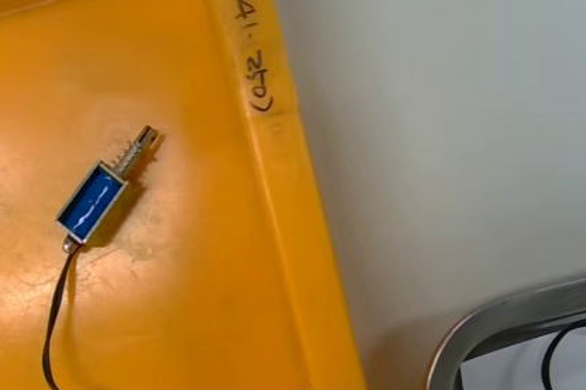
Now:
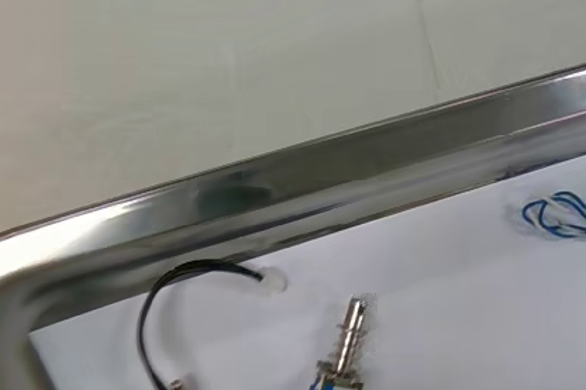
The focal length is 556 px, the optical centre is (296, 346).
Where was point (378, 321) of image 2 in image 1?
out of view
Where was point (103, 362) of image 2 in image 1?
[500, 385]
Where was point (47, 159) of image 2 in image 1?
[483, 245]
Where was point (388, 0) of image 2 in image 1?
out of view
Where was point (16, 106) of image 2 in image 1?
[470, 209]
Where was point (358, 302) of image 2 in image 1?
out of view
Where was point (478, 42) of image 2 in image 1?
out of view
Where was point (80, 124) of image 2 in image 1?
[509, 222]
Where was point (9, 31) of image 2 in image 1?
[473, 161]
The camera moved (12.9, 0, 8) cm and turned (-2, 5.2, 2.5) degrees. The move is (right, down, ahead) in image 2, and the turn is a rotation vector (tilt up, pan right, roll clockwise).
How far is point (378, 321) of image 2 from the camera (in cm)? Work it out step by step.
Match in image 1: out of view, so can't triangulate
Depth ≈ 18.2 cm
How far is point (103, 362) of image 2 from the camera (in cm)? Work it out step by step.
Match in image 1: (500, 385)
Lens distortion: small
Corrected for the turn = (500, 385) rotated by (2, -5.2, -2.5) degrees = (445, 357)
Parallax in x = 445 − 103 = 342 px
Pixels from centre = 445 − 296 = 149 px
Depth = (focal length × move right − pixels from centre × move ahead) / parallax = (556 × 12.9 − 149 × 8) / 342 = (7172.4 − 1192) / 342 = 5980.4 / 342 = 17.5 cm
